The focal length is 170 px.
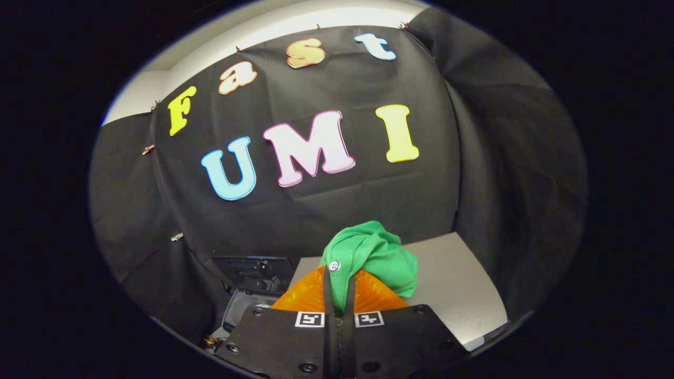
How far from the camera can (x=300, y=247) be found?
864 mm

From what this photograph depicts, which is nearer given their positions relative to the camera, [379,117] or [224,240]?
[379,117]

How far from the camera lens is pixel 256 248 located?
85.6 centimetres

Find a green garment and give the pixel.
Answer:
(376,257)

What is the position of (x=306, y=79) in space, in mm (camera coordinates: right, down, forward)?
(-160, -616, 605)

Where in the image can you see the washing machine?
(253, 279)

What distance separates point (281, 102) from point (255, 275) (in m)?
0.807

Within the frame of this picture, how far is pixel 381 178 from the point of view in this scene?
0.766 m

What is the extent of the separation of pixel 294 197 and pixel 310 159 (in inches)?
8.34

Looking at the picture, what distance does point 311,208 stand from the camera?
0.799 metres

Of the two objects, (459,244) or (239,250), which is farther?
(239,250)

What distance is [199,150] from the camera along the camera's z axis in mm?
664

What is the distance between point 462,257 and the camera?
274 millimetres

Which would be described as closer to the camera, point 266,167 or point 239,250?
point 266,167

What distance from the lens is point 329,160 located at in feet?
2.410

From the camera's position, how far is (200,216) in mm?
779

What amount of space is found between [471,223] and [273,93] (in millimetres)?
1230

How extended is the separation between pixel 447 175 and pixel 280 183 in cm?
81.9

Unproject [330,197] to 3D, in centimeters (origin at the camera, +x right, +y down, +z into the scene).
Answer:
(-4.9, 0.5, 78.7)
